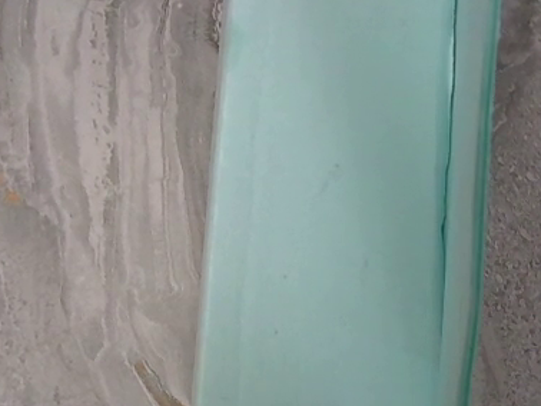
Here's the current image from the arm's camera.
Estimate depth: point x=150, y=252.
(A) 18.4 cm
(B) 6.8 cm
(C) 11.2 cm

A

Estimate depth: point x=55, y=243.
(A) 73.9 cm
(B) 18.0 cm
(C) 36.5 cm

B

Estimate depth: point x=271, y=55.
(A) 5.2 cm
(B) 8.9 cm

B

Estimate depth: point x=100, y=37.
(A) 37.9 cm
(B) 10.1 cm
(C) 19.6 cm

C

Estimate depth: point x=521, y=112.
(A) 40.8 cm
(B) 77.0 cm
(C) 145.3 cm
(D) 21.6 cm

D

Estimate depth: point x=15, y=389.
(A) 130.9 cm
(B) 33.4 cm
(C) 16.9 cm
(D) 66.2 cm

C

